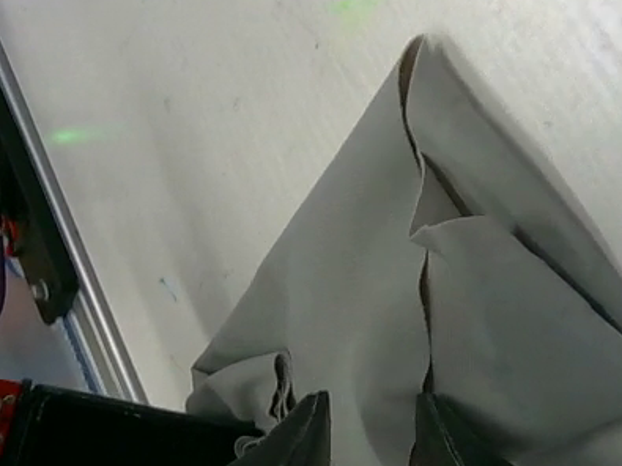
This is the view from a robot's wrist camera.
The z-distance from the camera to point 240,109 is 7.6 inches.
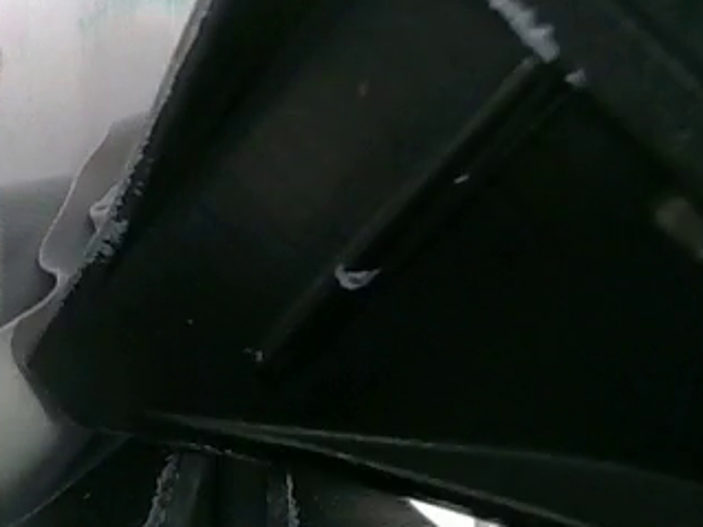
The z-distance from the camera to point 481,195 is 2.9 inches.
